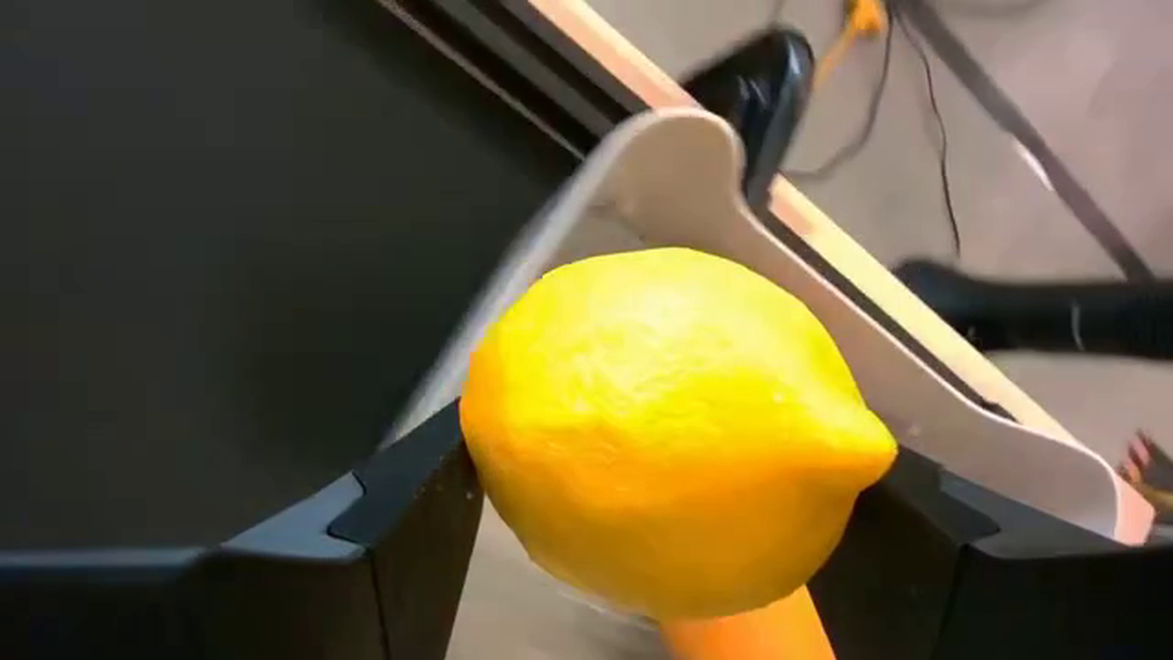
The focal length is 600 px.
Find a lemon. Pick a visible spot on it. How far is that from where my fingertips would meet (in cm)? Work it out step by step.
Where the fingertips would meet: at (639, 431), depth ≈ 10.9 cm
Lemon: at (682, 446), depth ≈ 7.1 cm
Forward = object depth - fingertip depth = 7.1 - 10.9 = -3.8 cm
Right of the fingertips ≈ 0.1 cm
Down from the fingertips ≈ -0.5 cm
Total distance = √(forward² + right² + down²) = √((-3.8)² + 0.1² + (-0.5)²) = 3.8 cm
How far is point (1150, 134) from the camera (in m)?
1.632
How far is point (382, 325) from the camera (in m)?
0.190
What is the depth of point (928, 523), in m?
0.064
